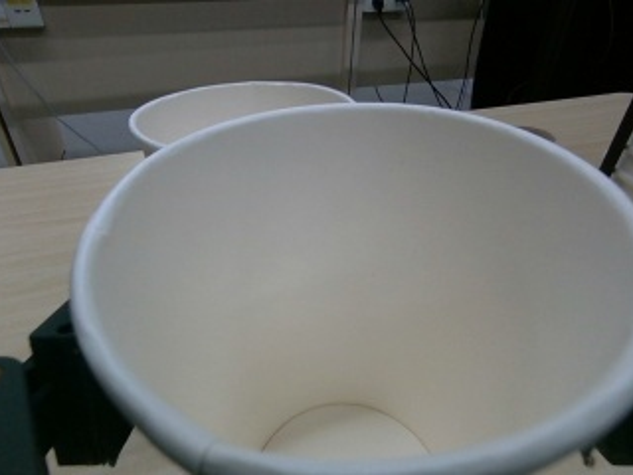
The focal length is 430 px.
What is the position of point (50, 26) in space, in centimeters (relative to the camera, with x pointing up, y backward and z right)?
(61.7, -121.9, -77.9)

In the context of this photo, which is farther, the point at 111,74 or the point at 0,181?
the point at 111,74

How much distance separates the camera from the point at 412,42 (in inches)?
66.97

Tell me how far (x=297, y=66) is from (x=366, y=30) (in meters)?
0.301

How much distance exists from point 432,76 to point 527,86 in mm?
525

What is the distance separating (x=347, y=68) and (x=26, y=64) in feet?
3.491

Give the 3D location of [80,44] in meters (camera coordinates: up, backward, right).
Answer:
(0.586, -1.269, -0.718)

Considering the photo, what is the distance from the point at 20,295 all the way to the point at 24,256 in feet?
0.129

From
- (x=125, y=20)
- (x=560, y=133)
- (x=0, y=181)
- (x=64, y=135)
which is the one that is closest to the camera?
(x=0, y=181)

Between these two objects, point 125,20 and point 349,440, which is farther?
point 125,20

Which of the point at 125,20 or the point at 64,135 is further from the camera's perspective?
the point at 64,135

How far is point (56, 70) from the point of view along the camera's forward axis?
1.278 metres

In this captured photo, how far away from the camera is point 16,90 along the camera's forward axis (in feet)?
4.143

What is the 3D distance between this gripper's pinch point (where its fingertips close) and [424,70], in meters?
1.838

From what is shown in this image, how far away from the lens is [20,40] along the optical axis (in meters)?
1.207

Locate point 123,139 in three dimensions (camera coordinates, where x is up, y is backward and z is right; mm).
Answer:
(417, -1797, -823)

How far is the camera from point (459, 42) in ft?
5.827

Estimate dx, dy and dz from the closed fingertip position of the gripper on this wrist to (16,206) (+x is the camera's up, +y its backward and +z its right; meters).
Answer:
(0.030, -0.194, -0.227)

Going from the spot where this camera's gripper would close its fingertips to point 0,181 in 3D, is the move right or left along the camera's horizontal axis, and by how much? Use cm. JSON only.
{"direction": "left", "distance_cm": 26.5}

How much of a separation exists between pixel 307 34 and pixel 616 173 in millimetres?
1474

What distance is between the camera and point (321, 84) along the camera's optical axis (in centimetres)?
164.5

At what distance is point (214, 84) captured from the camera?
1.489 meters

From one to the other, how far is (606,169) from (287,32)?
4.766 feet

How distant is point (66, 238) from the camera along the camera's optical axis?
0.909 ft

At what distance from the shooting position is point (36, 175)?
0.350m

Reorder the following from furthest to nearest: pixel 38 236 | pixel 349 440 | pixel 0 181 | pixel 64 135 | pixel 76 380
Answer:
pixel 64 135
pixel 0 181
pixel 38 236
pixel 349 440
pixel 76 380

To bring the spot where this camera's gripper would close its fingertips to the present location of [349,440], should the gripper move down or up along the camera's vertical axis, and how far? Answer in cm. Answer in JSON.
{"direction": "down", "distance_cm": 7.0}
